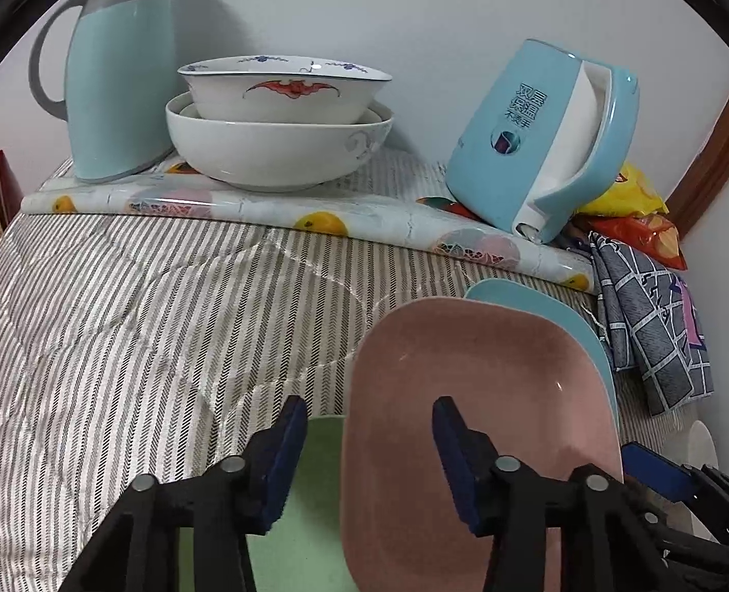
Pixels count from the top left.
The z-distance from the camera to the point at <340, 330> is 18.7 centimeters.
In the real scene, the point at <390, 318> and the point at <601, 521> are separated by 10.4 centimeters, point to point.
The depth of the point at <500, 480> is 6.4 centimeters.
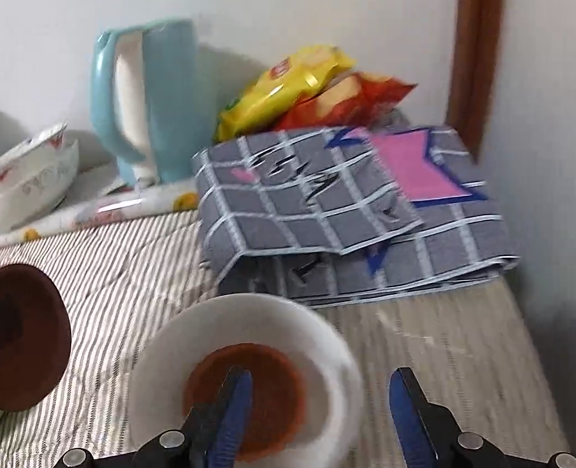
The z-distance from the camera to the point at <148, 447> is 6.6 centimeters.
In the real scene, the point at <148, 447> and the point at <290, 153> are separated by 28.1 centimeters, point to point.
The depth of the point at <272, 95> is 38.7 centimeters.
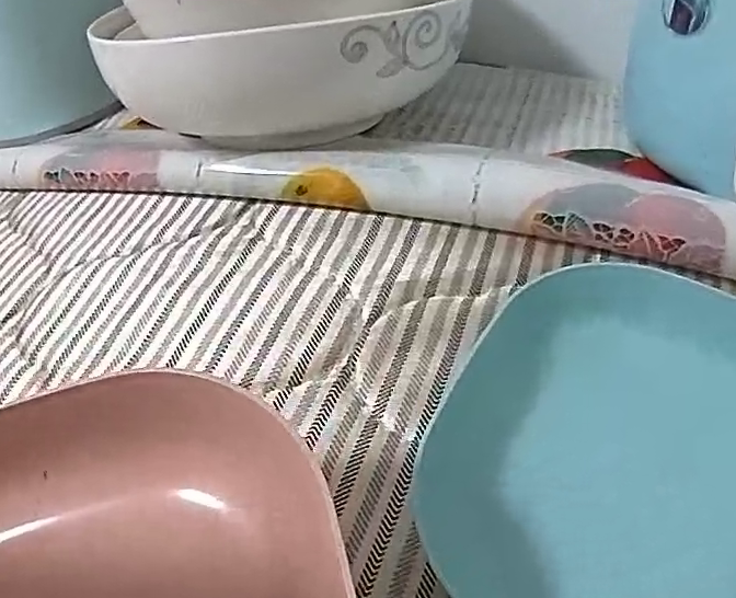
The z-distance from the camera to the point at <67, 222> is 31.7 centimeters.
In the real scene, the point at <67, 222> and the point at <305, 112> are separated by 13.2 centimeters, point to point.
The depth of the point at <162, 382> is 15.8 centimeters.
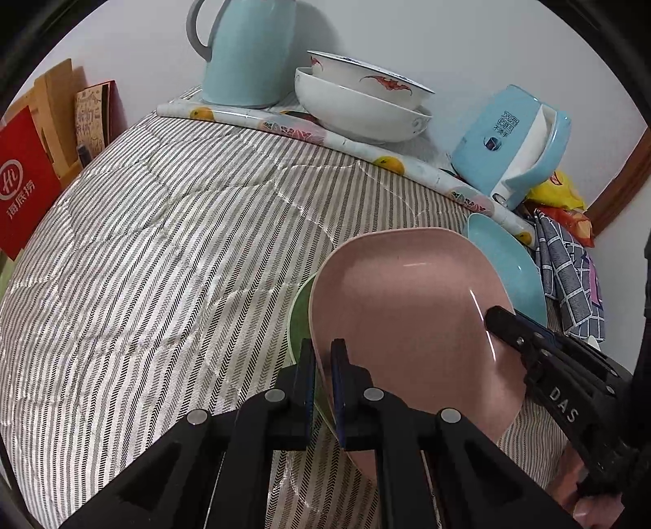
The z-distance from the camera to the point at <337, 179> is 24.5 centimeters.
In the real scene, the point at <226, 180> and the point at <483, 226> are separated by 29.0 centimeters, point to point.
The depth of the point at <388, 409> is 7.0 centimeters.
